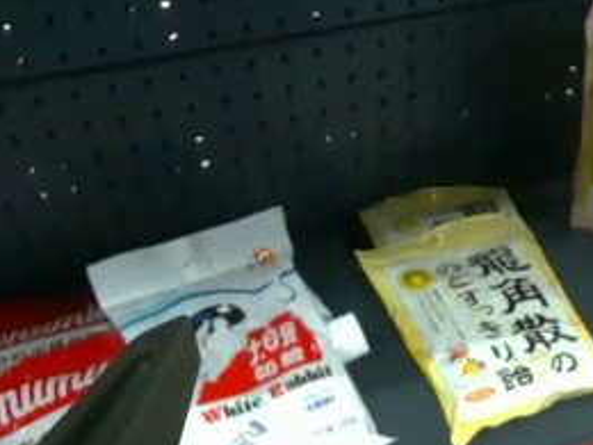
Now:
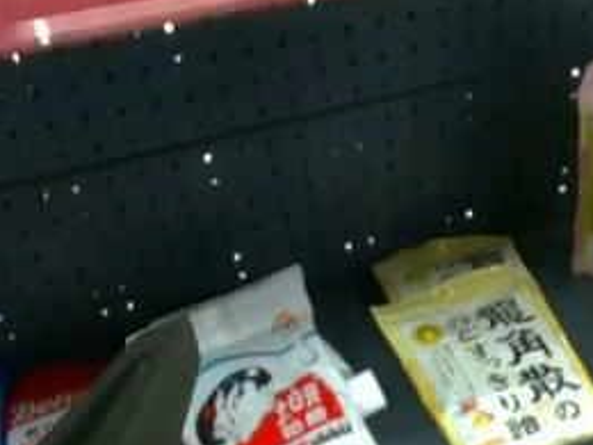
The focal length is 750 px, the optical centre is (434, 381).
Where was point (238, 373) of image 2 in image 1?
[209, 309]
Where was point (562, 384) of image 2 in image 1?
[558, 335]
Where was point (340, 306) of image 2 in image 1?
[323, 250]
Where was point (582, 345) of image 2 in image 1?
[580, 298]
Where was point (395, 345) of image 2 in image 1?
[380, 290]
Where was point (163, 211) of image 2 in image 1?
[133, 133]
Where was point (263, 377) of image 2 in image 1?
[236, 315]
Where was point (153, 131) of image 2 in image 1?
[124, 40]
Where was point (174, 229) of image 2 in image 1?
[145, 155]
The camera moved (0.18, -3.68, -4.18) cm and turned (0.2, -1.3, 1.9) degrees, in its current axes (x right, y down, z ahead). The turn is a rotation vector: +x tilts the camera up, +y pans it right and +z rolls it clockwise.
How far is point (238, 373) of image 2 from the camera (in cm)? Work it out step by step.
In image 1: (209, 309)
Lens distortion: small
With the camera's turn undone = (209, 309) rotated by (-0.2, 1.3, -1.9) degrees = (225, 319)
Shift in y = 319 - 373 = -54 px
Pixels from centre = 319 - 381 = -62 px
Depth = (focal length · move down - pixels from centre · move ahead) / shift = (750 · (-3.68) - (-62) · (-4.18)) / (-54) = (-2760 - 259.16) / (-54) = -3019.16 / (-54) = 55.9 cm
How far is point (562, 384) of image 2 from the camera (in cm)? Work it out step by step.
In image 1: (558, 335)
Lens distortion: small
With the camera's turn undone = (558, 335) rotated by (-0.2, 1.3, -1.9) degrees = (574, 333)
Shift in y = 333 - 384 = -51 px
Pixels from centre = 333 - 381 = -48 px
Depth = (focal length · move down - pixels from centre · move ahead) / shift = (750 · (-3.68) - (-48) · (-4.18)) / (-51) = (-2760 - 200.64) / (-51) = -2960.64 / (-51) = 58.1 cm
